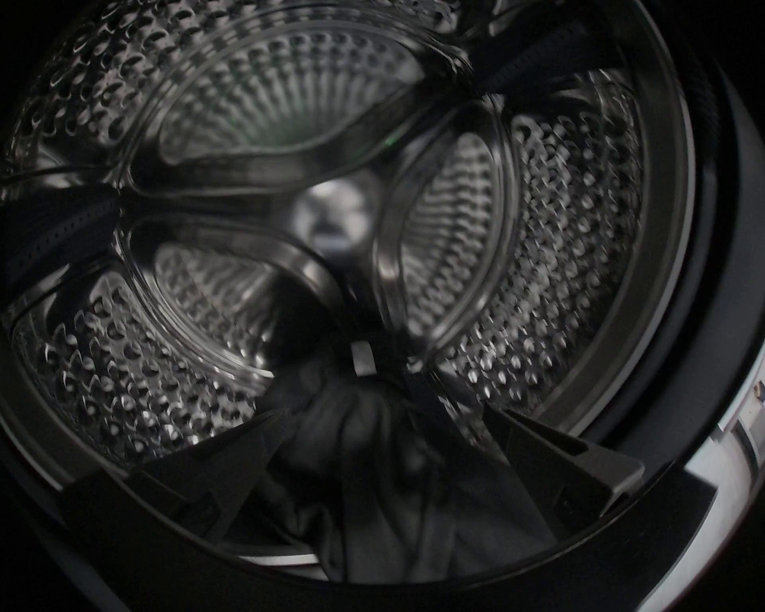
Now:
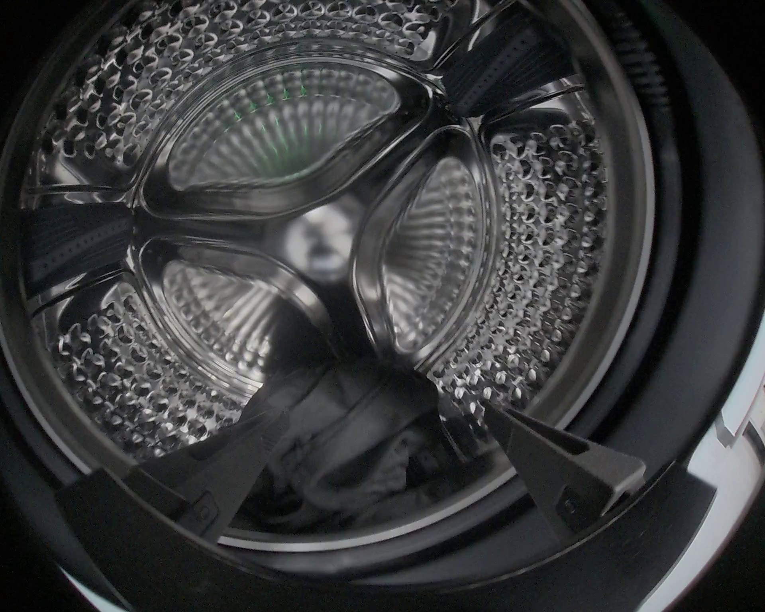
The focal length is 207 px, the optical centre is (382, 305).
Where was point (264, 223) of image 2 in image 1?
[268, 198]
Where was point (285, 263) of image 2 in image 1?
[293, 242]
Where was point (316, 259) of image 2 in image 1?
[328, 237]
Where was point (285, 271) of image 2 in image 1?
[294, 250]
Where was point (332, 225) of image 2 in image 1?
[345, 201]
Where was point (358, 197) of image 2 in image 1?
[376, 172]
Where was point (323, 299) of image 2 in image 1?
[337, 280]
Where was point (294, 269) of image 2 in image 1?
[303, 247]
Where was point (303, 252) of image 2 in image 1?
[313, 229]
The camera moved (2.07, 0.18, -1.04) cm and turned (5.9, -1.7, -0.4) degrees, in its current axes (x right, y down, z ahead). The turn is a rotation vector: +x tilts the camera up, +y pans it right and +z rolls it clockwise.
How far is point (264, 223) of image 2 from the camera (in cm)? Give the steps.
Same point in image 1: (268, 198)
Lens distortion: too large to triangulate
Depth by eye ~ 18.3 cm
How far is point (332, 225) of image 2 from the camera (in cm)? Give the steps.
Same point in image 1: (345, 201)
Lens distortion: too large to triangulate
Depth by eye ~ 19.5 cm
